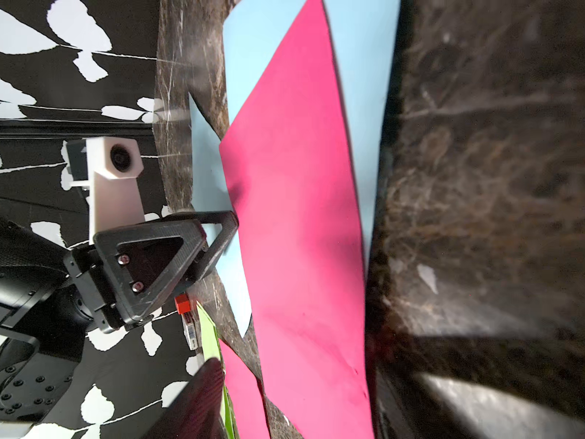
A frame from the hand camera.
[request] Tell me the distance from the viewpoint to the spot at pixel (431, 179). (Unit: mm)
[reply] 70 mm
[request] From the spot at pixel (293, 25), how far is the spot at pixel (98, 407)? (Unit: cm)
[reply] 89.8 cm
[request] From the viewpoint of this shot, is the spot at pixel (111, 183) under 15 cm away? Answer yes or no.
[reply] no
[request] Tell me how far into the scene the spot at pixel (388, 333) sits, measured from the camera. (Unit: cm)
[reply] 9.1 cm
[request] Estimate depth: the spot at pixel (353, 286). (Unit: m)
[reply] 0.101 m
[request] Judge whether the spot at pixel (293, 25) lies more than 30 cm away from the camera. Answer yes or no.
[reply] no
